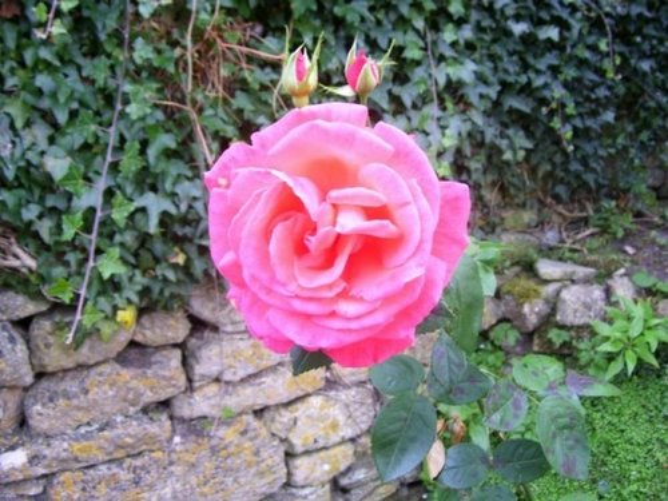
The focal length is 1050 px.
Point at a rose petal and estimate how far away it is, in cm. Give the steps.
Location: (327, 152)
Endpoints: (269, 155), (393, 150)
Size in the image = sqrt((393 - 269)**2 + (155 - 150)**2) = 124 px
Physical size ~ 5.4 cm
Depth = focal length * physical size / size in the image = 1050 * 5.4 / 124 = 45.7 cm
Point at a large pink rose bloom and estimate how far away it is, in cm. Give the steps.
Location: (334, 234)
Endpoints: (235, 143), (422, 317)
Size in the image = sqrt((422 - 235)**2 + (317 - 143)**2) = 255 px
Physical size ~ 11.0 cm
Depth = focal length * physical size / size in the image = 1050 * 11.0 / 255 = 45.3 cm
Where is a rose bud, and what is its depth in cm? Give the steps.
Location: (299, 76)
Endpoints: (298, 107), (301, 46)
Size in the image = sqrt((301 - 298)**2 + (107 - 46)**2) = 61 px
Physical size ~ 3.1 cm
Depth = focal length * physical size / size in the image = 1050 * 3.1 / 61 = 53.4 cm
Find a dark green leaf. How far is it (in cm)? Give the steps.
Location: (465, 303)
Endpoints: (464, 349), (466, 254)
Size in the image = sqrt((466 - 464)**2 + (349 - 254)**2) = 95 px
Physical size ~ 5.0 cm
Depth = focal length * physical size / size in the image = 1050 * 5.0 / 95 = 55.3 cm
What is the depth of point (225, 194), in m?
0.465
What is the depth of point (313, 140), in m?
0.453
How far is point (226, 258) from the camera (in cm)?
46.2
